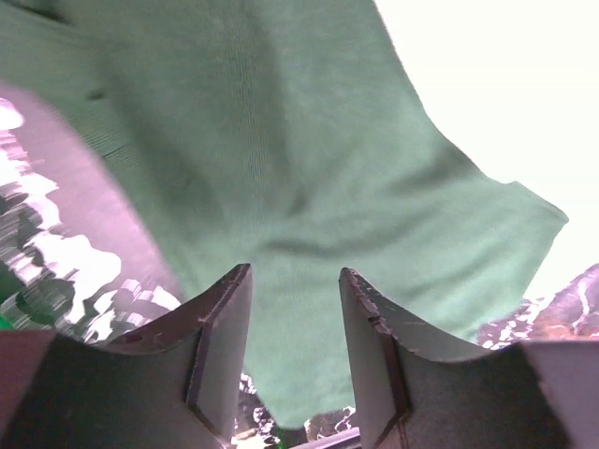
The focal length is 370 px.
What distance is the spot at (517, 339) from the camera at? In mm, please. Depth: 332mm.
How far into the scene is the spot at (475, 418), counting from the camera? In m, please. Around 0.046m.
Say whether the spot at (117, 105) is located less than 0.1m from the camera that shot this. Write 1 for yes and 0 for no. 0
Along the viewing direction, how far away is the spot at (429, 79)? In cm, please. About 15.6cm.
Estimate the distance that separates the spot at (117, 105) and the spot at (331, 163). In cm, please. About 9.1cm apart.
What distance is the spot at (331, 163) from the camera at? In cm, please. I'd estimate 17.0cm.
